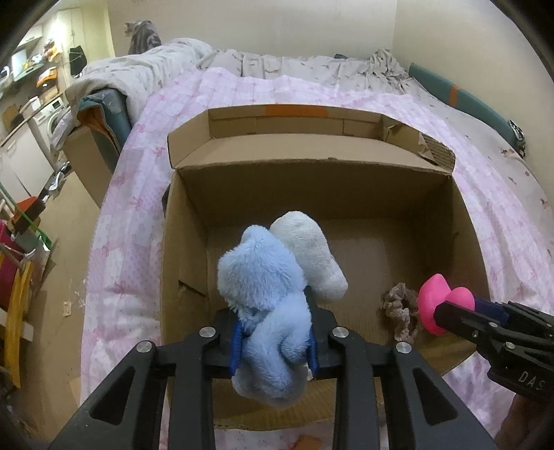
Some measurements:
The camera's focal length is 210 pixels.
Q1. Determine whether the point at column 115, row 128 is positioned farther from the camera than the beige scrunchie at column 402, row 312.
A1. yes

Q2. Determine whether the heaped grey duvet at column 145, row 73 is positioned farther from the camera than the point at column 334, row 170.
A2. yes

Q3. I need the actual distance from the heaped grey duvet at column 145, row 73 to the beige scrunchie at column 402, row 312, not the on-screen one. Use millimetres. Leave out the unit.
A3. 698

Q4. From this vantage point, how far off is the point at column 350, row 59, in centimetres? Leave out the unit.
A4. 96.8

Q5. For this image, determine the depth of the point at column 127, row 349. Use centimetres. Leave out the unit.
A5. 16.8

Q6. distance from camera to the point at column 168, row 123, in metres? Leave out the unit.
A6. 0.369

